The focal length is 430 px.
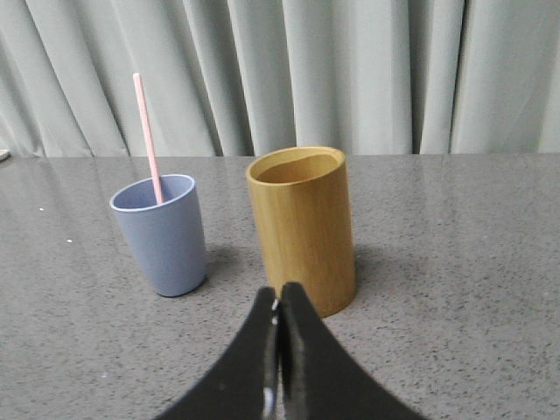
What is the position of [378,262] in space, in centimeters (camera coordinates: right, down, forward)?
(10.0, 6.3, 42.8)

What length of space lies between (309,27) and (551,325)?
499 mm

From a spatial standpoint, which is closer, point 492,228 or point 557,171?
point 492,228

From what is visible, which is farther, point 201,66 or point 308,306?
point 201,66

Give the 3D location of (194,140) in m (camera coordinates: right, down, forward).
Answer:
(-0.154, -0.111, 0.802)

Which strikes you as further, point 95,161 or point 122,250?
point 95,161

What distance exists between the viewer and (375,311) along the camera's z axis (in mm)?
367

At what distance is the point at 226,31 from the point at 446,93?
36.6 centimetres

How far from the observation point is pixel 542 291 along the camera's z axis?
0.358 meters

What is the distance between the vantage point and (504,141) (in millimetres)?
628

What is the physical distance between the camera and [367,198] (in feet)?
1.825

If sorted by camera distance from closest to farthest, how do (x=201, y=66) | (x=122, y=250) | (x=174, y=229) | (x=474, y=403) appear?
(x=474, y=403) < (x=174, y=229) < (x=122, y=250) < (x=201, y=66)

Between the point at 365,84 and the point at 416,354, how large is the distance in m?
0.442

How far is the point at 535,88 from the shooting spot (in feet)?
1.955

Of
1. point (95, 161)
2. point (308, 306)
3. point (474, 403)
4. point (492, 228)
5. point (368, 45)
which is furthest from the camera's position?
point (95, 161)

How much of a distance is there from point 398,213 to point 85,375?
1.179ft

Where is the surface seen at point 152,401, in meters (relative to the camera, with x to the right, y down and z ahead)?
(-0.091, 0.147, 0.317)

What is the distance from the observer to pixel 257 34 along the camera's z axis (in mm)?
690

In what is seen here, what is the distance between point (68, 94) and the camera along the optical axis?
2.747 feet

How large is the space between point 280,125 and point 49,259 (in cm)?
41.8

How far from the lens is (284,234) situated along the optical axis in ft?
1.085

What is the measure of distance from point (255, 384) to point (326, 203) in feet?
0.851

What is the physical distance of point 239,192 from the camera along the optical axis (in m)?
0.635
